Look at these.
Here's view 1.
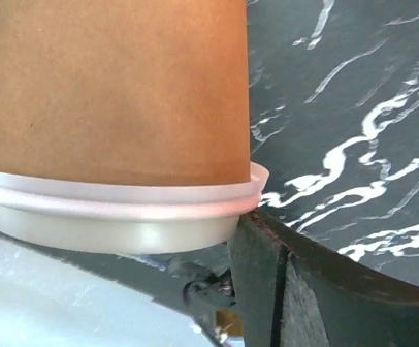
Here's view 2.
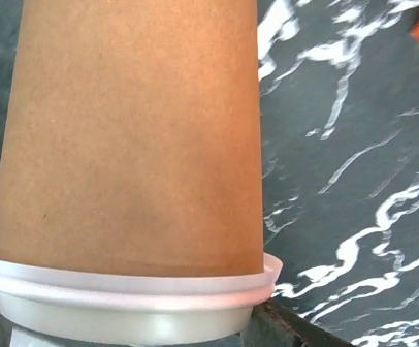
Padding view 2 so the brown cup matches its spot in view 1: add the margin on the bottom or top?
bottom
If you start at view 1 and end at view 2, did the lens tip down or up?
up
